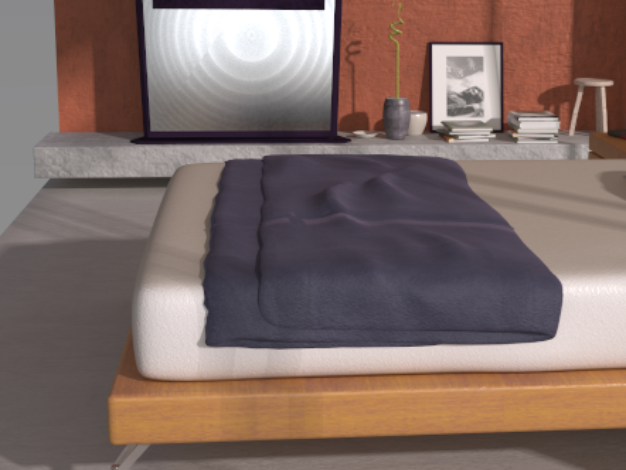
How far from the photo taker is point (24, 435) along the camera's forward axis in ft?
12.0

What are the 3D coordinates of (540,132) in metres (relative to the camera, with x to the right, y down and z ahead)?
(1.33, -0.60, 7.25)

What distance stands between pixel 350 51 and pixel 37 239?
246 cm

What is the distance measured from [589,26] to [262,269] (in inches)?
200

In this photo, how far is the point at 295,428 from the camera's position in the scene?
3.12m

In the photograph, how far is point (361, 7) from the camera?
7573 mm

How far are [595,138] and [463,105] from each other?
2.17 metres

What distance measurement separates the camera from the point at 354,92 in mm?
7688

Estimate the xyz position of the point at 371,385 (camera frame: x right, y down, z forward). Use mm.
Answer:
(147, 374, 3126)

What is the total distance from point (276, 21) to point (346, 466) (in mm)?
4157

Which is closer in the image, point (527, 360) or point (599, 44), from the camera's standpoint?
point (527, 360)

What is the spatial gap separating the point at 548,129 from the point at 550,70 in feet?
2.05

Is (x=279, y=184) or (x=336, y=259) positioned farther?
(x=279, y=184)

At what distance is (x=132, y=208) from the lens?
6.78 meters

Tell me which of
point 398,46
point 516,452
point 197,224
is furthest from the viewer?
point 398,46

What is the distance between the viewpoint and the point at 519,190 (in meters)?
4.26

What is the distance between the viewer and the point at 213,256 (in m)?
3.27

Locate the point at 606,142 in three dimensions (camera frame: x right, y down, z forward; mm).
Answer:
(1274, -402, 5367)

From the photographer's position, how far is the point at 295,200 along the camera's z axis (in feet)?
12.8

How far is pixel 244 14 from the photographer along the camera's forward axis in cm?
711

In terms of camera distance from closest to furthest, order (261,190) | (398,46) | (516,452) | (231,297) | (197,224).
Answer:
(231,297)
(516,452)
(197,224)
(261,190)
(398,46)

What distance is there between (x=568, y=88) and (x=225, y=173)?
3843 millimetres

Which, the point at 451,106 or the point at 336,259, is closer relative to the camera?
the point at 336,259
